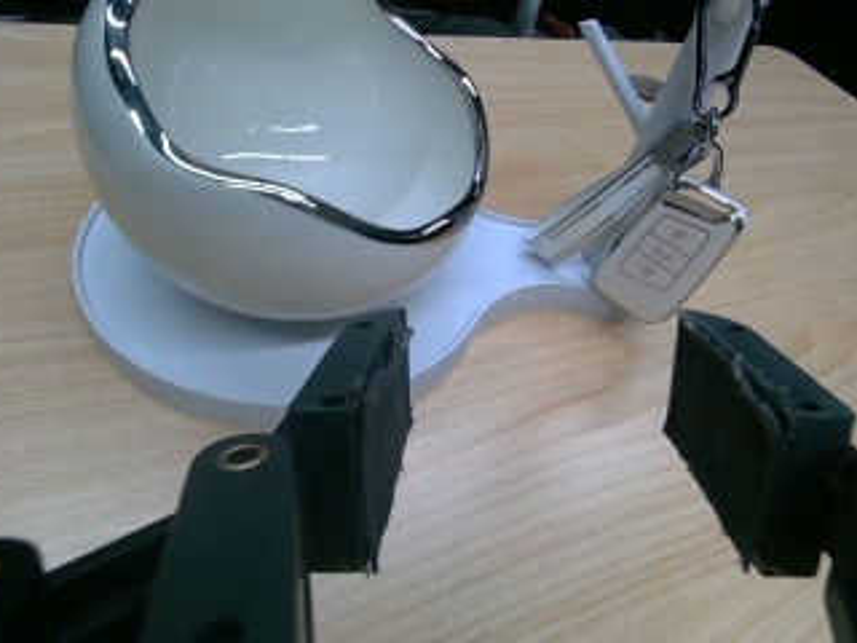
If you stood beside the camera facing the same way as the lens, which side is the bowl @ (282, 135) on, right or left?
=> left
If this photo were mirrored side-to-side, on which side of centre would the key fob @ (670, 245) be: right or left?
=> left
Relative to the bowl @ (282, 135), is steering to the right a move away from or toward it?
=> away from
